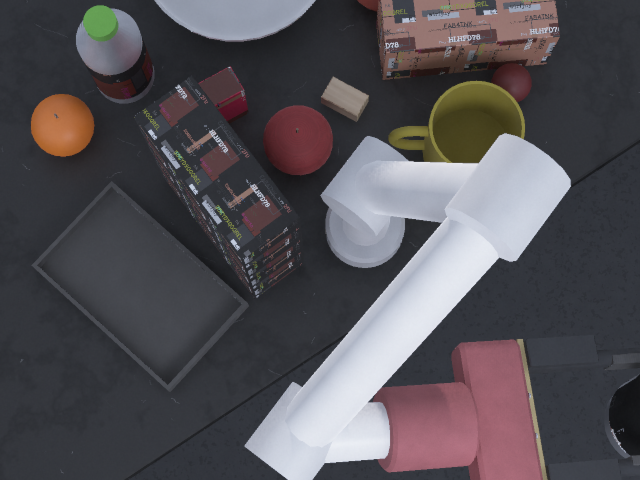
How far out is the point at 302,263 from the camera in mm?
1374

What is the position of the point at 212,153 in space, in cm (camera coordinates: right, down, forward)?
(-9.0, -7.3, 117.0)

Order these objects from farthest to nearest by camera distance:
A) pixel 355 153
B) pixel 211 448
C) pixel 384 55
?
pixel 211 448, pixel 384 55, pixel 355 153

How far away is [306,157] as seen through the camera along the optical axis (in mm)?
1340

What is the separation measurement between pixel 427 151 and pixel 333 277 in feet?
0.51

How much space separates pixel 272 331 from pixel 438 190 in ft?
1.34

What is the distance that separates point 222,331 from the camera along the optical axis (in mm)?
1347

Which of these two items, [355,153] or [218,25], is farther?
[218,25]

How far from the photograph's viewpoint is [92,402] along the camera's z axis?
1.35 metres

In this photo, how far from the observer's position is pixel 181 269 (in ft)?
4.50

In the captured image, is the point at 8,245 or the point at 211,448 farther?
the point at 211,448

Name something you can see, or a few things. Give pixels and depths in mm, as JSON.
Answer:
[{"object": "box", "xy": [463, 35], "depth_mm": 1329}, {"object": "mug", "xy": [464, 124], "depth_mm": 1398}]

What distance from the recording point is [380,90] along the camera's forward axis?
55.50 inches

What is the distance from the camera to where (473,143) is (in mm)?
1395

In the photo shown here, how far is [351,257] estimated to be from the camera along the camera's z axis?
1.34 meters

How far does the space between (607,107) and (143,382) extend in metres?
0.54

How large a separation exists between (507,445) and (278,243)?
0.847 feet

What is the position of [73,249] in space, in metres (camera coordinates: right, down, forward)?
(-0.244, 0.009, 1.377)
